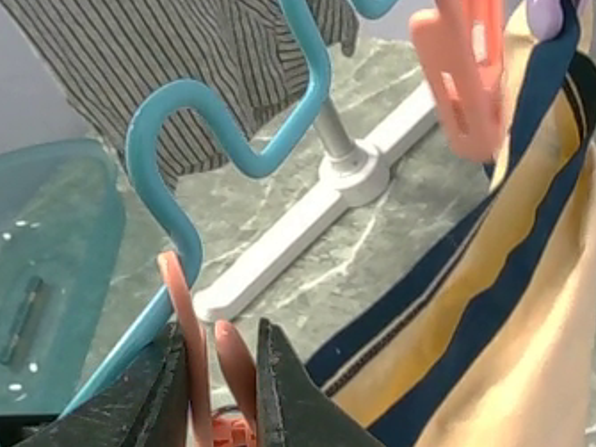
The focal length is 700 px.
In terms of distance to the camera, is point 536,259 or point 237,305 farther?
point 237,305

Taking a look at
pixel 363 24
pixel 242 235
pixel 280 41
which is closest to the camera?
pixel 280 41

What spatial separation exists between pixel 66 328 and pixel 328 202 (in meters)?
0.296

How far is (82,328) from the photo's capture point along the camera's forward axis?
0.679m

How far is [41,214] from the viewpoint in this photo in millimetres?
801

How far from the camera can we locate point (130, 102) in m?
0.397

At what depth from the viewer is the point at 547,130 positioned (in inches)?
8.87

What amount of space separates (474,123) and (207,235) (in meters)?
0.493

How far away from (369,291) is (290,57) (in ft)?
0.653

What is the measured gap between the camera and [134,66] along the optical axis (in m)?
0.388

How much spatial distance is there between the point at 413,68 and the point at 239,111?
12.53 inches

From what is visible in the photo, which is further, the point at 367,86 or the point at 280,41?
the point at 367,86

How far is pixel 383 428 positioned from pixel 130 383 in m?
0.113

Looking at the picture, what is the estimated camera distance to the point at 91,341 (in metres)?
0.664

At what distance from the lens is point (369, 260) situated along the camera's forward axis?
583 mm

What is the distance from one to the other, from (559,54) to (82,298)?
1.922 feet

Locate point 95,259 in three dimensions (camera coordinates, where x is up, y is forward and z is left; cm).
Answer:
(-3.8, 73.8, 21.8)

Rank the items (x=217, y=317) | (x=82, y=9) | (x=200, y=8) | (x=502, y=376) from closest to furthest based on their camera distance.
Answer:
(x=502, y=376) < (x=82, y=9) < (x=200, y=8) < (x=217, y=317)

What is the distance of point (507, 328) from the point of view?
225 mm

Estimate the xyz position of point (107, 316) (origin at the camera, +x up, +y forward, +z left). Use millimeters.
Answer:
(-91, 677, 188)

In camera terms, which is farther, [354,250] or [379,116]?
[379,116]

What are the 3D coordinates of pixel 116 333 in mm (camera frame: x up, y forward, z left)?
(-106, 655, 174)

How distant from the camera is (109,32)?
371 millimetres
